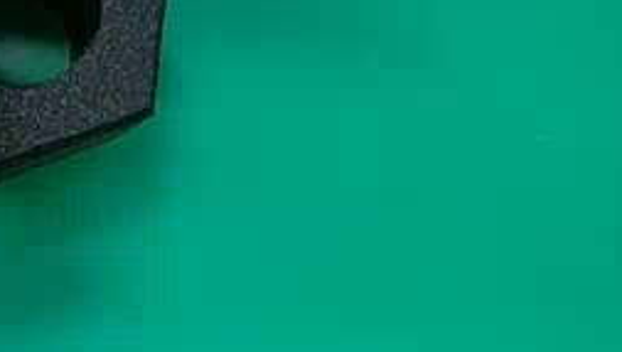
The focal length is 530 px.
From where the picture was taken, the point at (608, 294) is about 42 centimeters away.
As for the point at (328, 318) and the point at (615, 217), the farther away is the point at (615, 217).
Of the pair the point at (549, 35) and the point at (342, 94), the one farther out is the point at (549, 35).
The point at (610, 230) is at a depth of 43 centimeters.
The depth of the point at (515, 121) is 39 centimeters.
